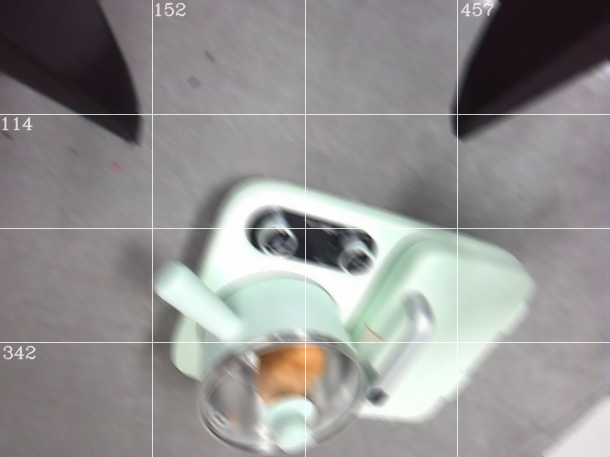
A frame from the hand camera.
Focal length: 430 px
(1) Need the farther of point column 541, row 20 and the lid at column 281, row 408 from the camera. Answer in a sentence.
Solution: The lid at column 281, row 408 is farther.
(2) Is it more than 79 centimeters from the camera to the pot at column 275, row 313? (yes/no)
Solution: No
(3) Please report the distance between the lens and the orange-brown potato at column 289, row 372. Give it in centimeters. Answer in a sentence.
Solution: It's 39.8 centimeters away.
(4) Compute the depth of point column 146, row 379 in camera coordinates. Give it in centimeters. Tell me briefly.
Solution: About 56.1 centimeters from the camera.
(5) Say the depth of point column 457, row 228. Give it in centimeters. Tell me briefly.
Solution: Around 52.0 centimeters.
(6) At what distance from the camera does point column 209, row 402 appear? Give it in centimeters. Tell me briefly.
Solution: Looks like 39.4 centimeters.
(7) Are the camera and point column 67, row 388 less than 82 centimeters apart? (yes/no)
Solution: Yes
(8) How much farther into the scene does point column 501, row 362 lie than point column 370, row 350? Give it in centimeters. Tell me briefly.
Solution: By about 21.8 centimeters.
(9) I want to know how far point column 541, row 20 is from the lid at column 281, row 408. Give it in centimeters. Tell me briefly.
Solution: Roughly 35.2 centimeters in a straight line.
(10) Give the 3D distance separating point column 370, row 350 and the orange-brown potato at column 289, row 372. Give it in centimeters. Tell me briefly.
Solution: Straight line: 11.3 centimeters.
